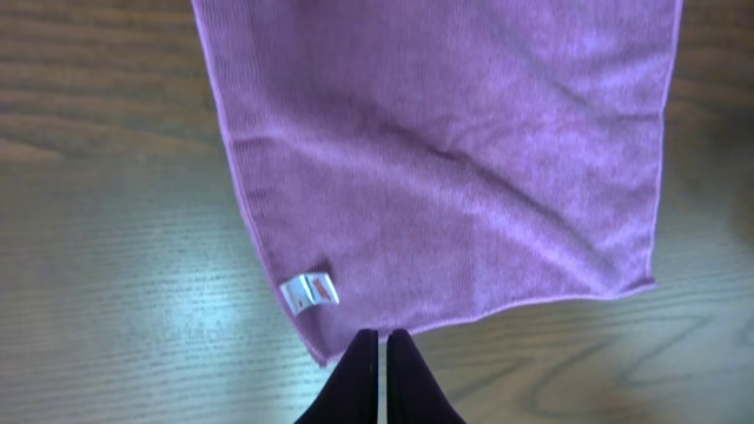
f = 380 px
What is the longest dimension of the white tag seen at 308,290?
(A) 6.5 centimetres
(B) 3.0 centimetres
(B) 3.0 centimetres
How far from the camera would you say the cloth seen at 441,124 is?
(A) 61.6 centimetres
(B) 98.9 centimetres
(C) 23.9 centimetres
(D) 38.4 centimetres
(C) 23.9 centimetres
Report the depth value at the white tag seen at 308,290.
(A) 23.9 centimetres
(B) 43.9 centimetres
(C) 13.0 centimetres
(A) 23.9 centimetres
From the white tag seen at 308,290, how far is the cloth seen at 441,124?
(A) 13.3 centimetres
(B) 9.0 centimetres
(A) 13.3 centimetres
